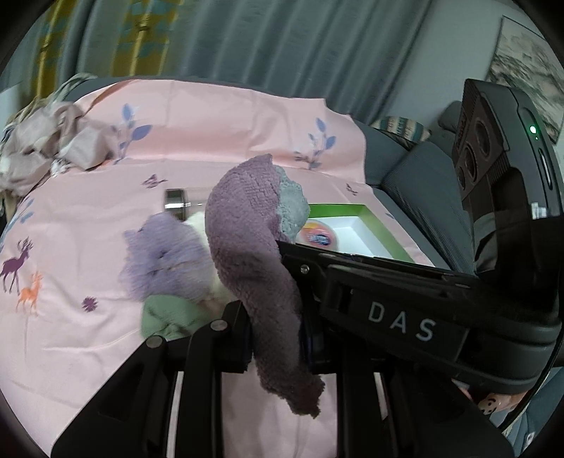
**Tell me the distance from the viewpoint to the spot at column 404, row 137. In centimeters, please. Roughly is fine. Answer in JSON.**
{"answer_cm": 95}

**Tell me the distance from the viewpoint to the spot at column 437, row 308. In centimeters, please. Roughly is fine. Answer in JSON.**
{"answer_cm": 4}

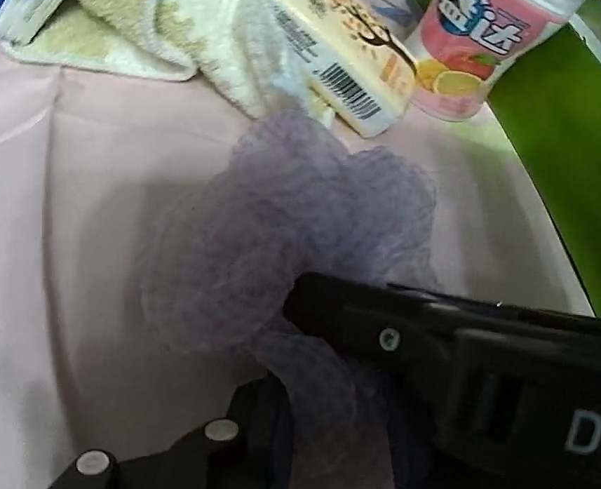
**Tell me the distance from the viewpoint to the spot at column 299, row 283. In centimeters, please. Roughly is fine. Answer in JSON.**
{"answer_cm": 11}

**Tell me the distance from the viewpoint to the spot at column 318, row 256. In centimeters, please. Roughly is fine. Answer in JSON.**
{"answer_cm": 12}

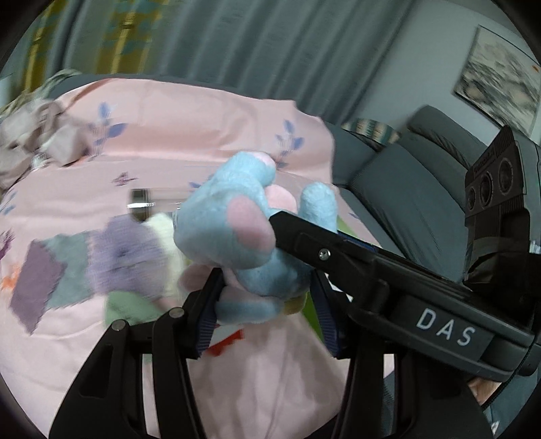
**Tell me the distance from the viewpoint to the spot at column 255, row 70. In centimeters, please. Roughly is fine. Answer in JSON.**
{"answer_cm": 86}

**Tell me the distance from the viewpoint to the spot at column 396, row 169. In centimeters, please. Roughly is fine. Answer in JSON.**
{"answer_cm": 81}

